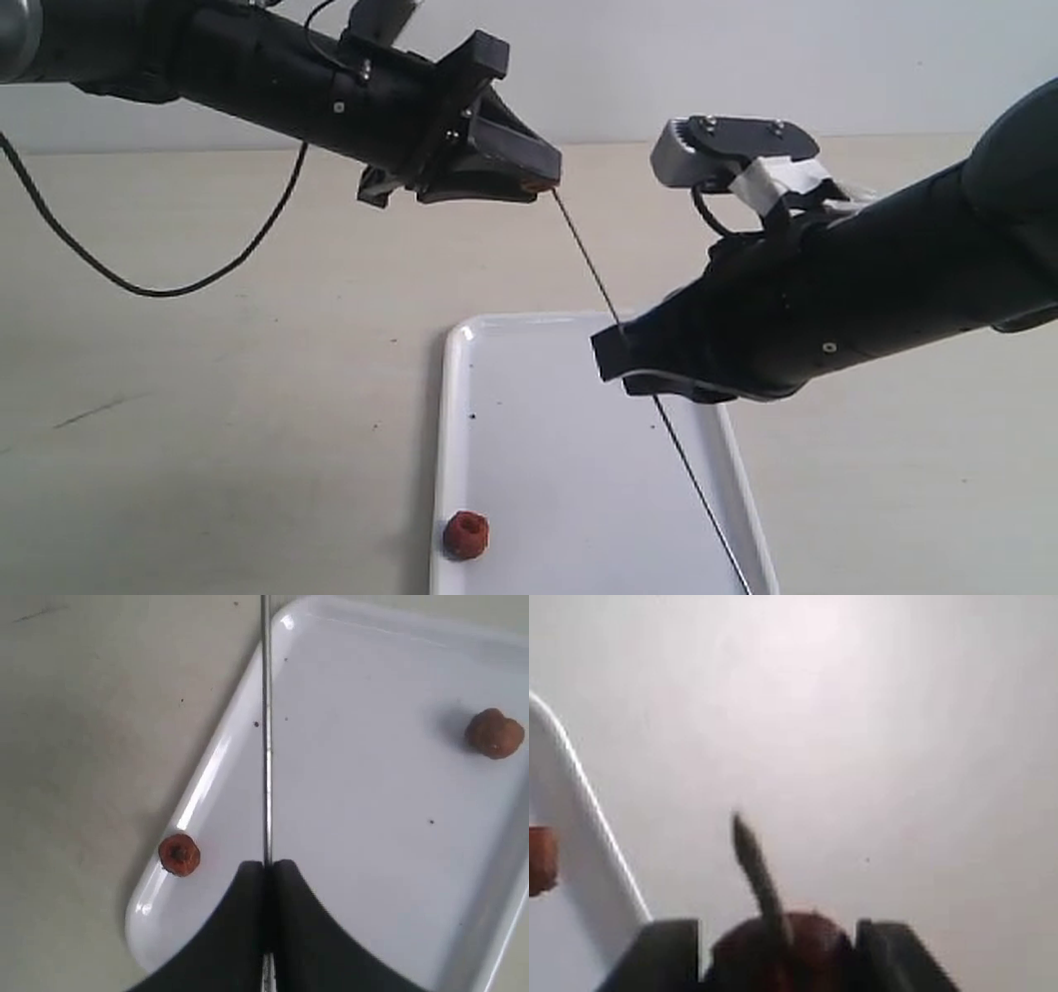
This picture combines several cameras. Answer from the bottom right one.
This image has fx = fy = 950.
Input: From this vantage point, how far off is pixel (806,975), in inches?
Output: 4.3 inches
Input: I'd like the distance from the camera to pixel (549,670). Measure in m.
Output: 0.321 meters
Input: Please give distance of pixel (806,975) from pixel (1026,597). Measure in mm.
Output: 604 millimeters
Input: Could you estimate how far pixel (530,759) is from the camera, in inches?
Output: 11.9 inches
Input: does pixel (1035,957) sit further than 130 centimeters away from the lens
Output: no
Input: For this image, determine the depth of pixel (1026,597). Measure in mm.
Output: 669 millimeters
